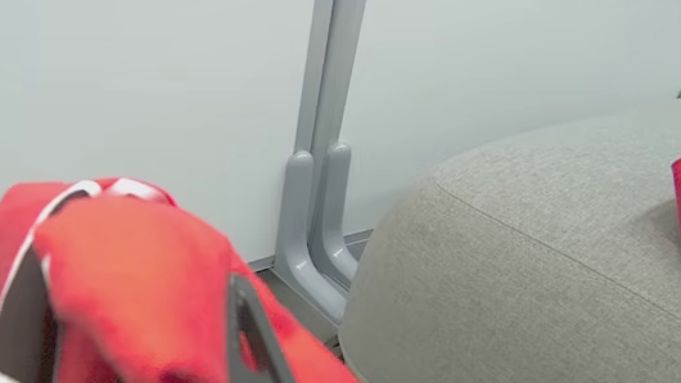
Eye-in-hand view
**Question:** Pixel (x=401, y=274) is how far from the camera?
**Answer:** ~59.2 centimeters

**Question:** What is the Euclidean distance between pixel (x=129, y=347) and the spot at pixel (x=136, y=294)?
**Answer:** ~0.9 centimeters

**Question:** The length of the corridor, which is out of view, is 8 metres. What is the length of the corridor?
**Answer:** 8 metres.

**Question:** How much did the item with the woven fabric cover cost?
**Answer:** Can't tell from the photo.

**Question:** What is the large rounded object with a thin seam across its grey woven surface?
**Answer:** It looks like a padded seat or ottoman covered in grey fabric.

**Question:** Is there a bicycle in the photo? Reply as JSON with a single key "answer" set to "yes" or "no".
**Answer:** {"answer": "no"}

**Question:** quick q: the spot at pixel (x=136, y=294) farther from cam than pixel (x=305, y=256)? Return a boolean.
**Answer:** false

